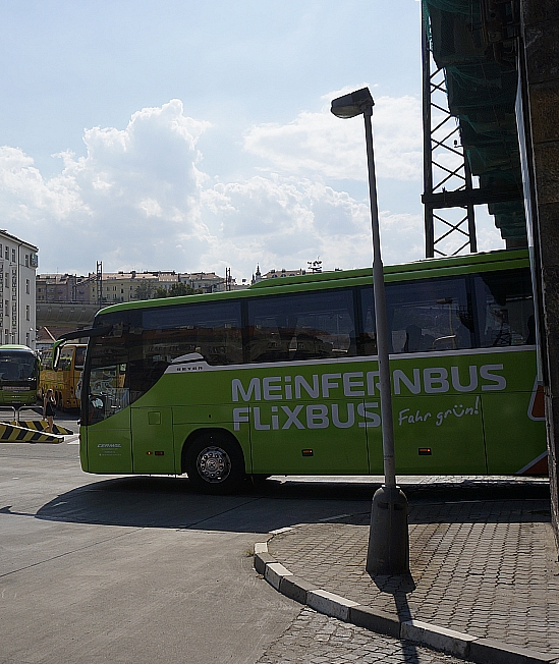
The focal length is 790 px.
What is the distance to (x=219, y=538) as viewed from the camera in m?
9.78

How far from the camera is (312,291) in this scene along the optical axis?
1307 centimetres

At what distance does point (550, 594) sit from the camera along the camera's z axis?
6175 mm

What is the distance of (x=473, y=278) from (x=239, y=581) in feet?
21.0

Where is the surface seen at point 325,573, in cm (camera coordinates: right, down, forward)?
(42, 221, 722)

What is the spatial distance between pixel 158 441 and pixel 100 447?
1.23 meters

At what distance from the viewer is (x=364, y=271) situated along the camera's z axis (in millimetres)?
12766

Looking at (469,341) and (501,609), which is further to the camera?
(469,341)

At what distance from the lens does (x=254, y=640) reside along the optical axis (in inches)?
223

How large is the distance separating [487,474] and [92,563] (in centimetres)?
621

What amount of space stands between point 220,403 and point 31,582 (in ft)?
20.1

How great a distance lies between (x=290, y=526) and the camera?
34.0 feet

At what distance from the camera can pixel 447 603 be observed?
19.9 ft

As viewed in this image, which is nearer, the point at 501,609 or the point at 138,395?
the point at 501,609

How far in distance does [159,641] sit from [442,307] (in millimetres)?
7695

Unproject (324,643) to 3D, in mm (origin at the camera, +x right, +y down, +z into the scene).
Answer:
(315, 2187, 5548)

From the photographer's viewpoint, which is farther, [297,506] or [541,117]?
[297,506]

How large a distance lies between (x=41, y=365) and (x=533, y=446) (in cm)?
3793

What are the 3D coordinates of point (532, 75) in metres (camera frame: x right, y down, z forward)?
(2.30, -2.34, 7.21)

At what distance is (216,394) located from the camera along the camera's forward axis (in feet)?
44.4

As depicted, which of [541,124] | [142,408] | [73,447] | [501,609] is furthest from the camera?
[73,447]

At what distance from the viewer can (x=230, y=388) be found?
44.1ft

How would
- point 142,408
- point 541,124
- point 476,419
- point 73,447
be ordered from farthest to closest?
1. point 73,447
2. point 142,408
3. point 476,419
4. point 541,124
